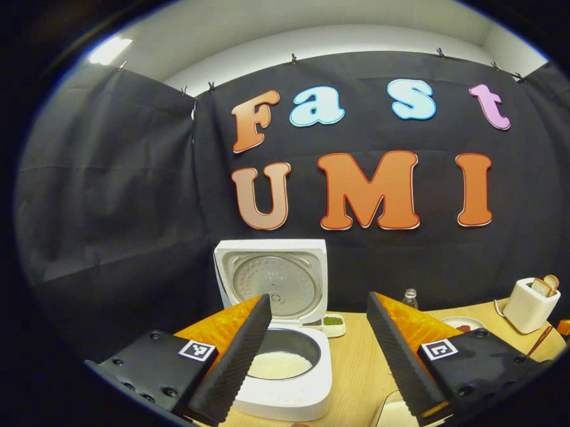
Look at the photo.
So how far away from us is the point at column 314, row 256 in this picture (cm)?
37.5 centimetres

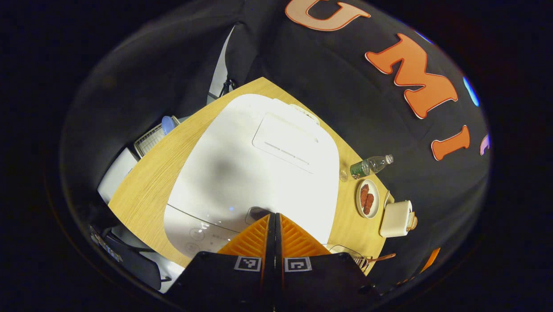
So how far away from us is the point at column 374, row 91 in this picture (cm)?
40.1 centimetres

